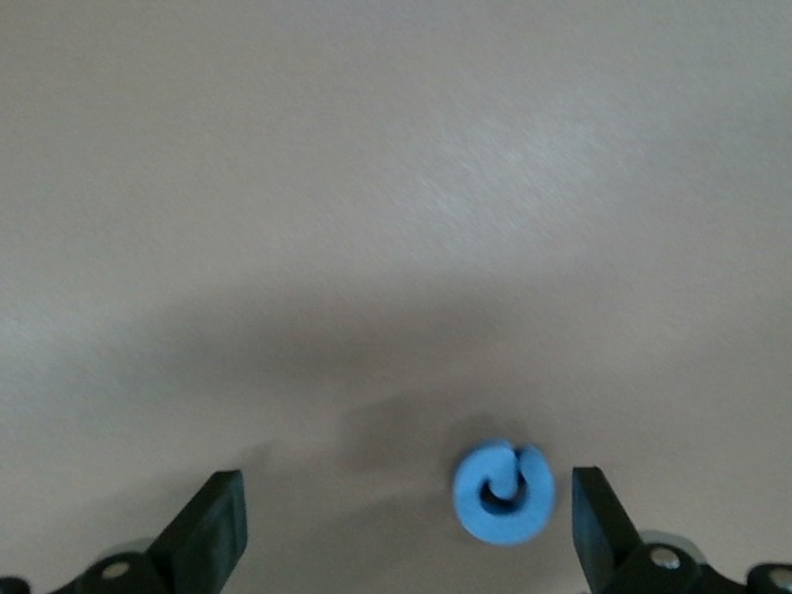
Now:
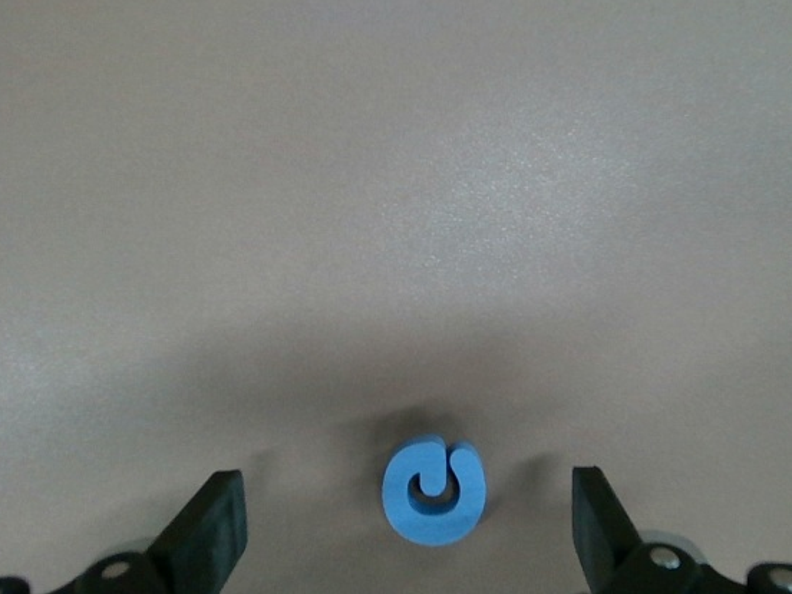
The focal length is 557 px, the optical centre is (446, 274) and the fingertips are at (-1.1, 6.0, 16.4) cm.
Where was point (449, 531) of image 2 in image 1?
[518, 531]
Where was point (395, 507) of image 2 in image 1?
[468, 509]
